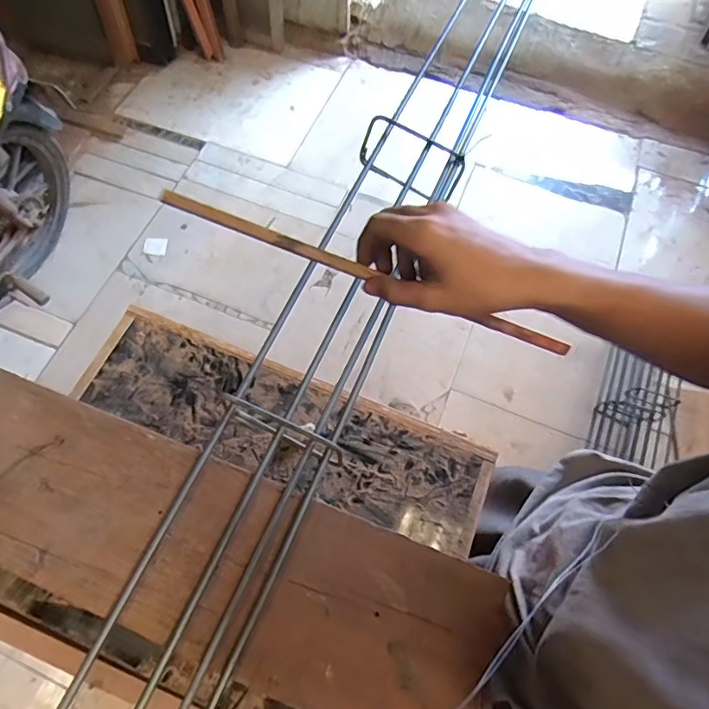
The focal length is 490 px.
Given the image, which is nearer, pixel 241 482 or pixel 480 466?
pixel 241 482

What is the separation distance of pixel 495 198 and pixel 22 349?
186.6 centimetres

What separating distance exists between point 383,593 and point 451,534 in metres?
0.18

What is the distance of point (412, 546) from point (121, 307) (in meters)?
1.55

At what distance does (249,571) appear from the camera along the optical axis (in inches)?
14.60

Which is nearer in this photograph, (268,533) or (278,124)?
(268,533)

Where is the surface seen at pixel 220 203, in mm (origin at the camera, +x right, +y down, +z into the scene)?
(-524, -589, 1911)

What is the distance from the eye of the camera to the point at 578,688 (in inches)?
12.71

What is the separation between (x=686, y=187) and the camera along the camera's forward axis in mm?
1994

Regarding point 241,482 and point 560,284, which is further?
point 241,482

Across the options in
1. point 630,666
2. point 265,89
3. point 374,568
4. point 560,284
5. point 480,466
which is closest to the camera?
point 630,666

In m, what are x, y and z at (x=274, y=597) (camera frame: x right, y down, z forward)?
(-0.059, 0.180, 0.364)

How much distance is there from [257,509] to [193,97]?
220.8 centimetres

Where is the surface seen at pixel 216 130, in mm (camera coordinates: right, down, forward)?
(-570, -928, 2026)

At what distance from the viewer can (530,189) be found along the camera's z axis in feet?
6.56

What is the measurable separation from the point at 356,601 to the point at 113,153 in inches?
83.11

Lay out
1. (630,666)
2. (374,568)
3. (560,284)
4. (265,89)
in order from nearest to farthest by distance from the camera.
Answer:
(630,666) < (560,284) < (374,568) < (265,89)

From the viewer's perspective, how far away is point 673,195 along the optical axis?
77.30 inches

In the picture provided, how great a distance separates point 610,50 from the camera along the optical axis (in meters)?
2.17

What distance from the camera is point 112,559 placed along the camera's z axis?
37.3cm

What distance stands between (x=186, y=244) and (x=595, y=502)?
5.424 feet

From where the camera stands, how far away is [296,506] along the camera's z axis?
0.39 m

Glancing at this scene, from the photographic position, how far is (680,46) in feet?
7.21
